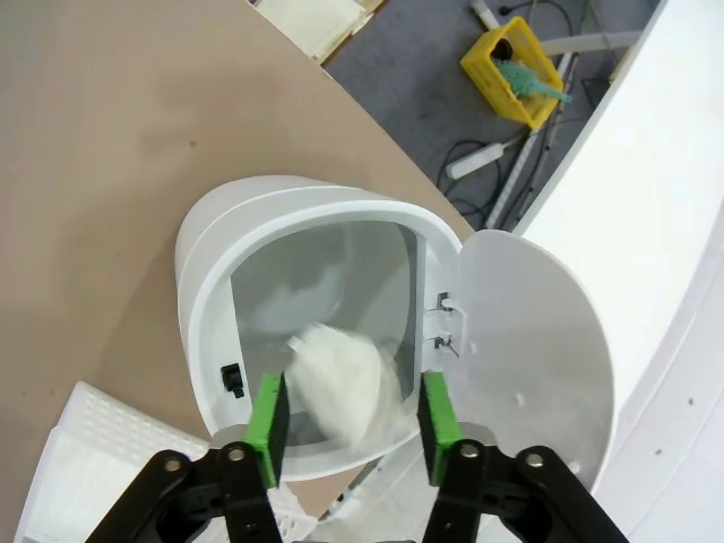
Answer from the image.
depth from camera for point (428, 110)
about 127.2 cm
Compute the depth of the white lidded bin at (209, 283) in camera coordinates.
about 13.9 cm
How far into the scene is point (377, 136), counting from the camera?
about 29.4 cm
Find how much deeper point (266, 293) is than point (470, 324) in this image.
about 10.6 cm
